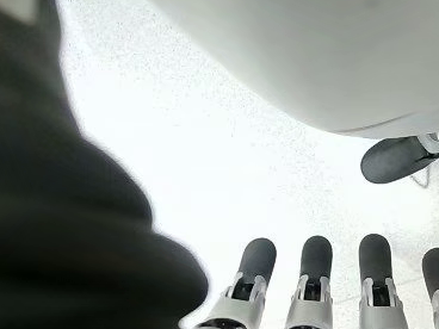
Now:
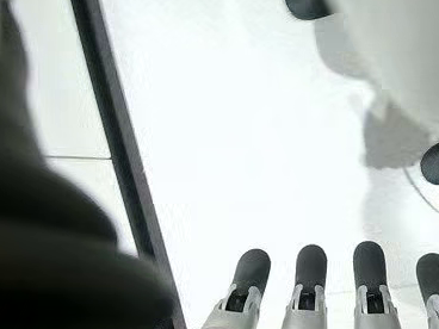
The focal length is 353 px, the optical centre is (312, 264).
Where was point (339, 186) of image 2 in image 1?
[251, 211]
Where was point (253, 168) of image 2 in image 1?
[167, 212]
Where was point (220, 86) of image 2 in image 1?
[116, 143]
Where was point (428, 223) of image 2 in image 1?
[340, 226]
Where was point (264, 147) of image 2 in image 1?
[172, 190]
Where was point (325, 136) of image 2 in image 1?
[225, 168]
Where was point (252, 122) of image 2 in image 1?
[155, 169]
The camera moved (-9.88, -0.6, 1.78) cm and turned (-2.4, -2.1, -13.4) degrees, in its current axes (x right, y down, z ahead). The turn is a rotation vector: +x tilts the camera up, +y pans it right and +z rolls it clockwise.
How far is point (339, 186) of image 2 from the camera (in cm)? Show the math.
Same point in image 1: (251, 211)
Lens distortion: small
Without the rotation = (251, 211) rotated by (2.4, 2.1, 13.4) degrees = (279, 185)
Disparity in x = 279 - 339 = -60 px
Pixels from centre = 279 - 312 = -33 px
Depth = (focal length × move right - pixels from centre × move ahead) / disparity = (353 × (-9.88) - (-33) × 1.78) / (-60) = (-3487.64 - (-58.74)) / (-60) = -3428.9 / (-60) = 57.1 cm
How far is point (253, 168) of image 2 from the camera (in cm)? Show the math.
Same point in image 1: (167, 212)
Lens distortion: small
Without the rotation = (167, 212) rotated by (2.4, 2.1, 13.4) degrees = (198, 167)
Disparity in x = 198 - 253 = -55 px
Pixels from centre = 198 - 312 = -114 px
Depth = (focal length × move right - pixels from centre × move ahead) / disparity = (353 × (-9.88) - (-114) × 1.78) / (-55) = (-3487.64 - (-202.92)) / (-55) = -3284.72 / (-55) = 59.7 cm
